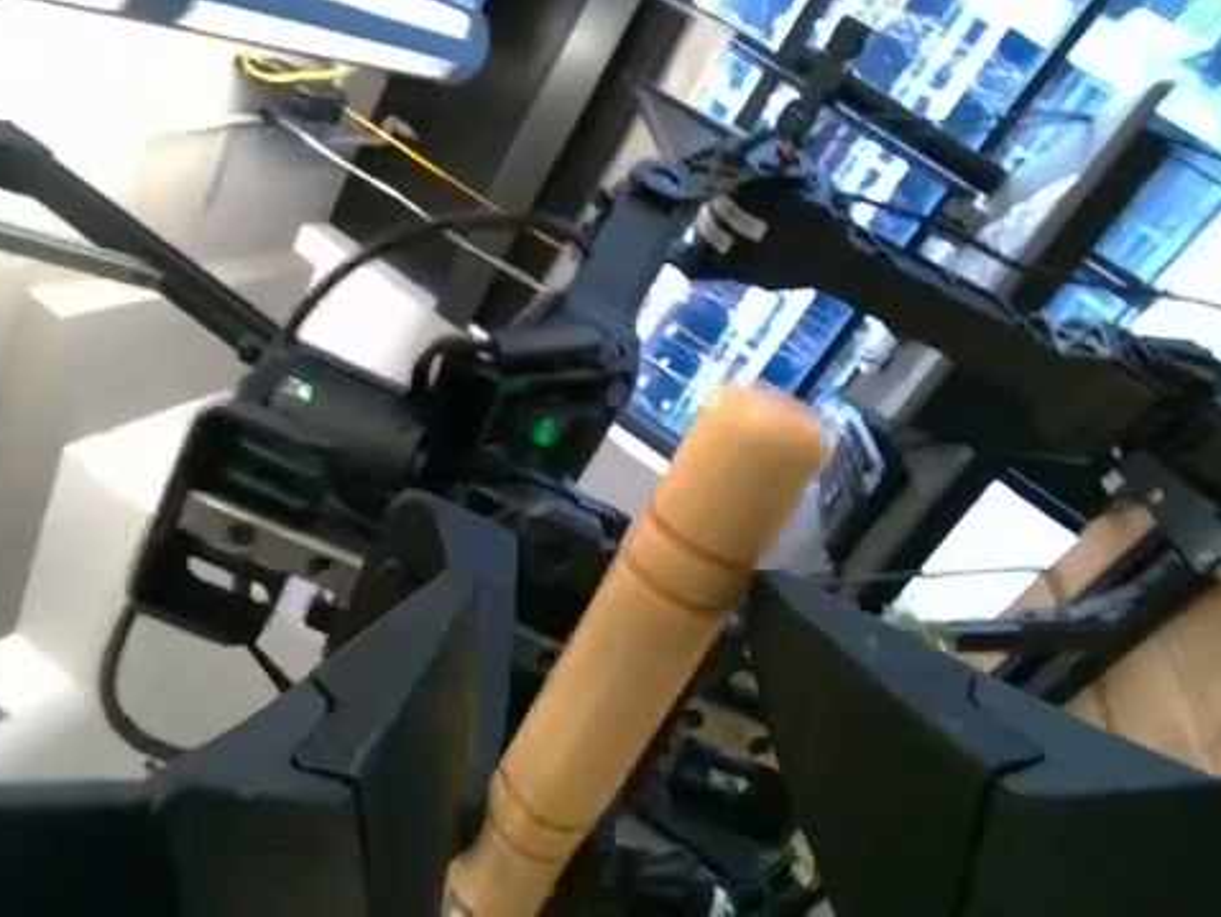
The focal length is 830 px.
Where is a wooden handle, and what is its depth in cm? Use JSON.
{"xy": [747, 461], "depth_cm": 10.0}
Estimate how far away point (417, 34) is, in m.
2.039
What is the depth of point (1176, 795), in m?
0.044
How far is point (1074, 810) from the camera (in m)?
0.051
